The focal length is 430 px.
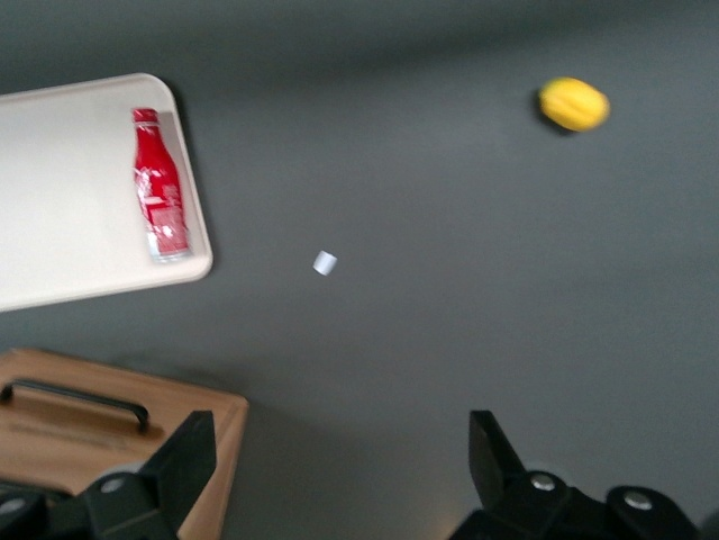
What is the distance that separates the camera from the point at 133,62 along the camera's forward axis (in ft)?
1.79

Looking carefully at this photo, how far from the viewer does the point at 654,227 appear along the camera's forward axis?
0.60 metres

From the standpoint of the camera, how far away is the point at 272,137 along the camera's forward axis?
56.8 cm

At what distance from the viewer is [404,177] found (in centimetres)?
58.0

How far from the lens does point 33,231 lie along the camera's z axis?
1.904 ft

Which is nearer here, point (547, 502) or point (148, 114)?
point (547, 502)

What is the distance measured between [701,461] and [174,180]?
0.90 meters

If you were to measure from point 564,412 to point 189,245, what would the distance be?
60.2 centimetres

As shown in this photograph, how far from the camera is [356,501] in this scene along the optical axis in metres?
0.68

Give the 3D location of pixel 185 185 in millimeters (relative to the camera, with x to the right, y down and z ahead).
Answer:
(-237, -114, 573)

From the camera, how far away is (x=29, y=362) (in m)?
0.57

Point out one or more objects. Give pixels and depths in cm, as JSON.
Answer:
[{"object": "tray", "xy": [69, 201], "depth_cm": 57.5}]

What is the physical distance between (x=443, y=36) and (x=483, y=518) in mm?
587

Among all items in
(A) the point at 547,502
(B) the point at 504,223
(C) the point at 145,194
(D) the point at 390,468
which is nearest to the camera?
(A) the point at 547,502

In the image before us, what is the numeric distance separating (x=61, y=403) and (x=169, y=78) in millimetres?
417

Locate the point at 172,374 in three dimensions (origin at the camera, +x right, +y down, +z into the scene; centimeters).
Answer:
(-27.9, 15.0, 62.5)

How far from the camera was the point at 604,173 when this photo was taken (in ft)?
1.92

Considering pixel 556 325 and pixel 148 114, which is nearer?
pixel 148 114
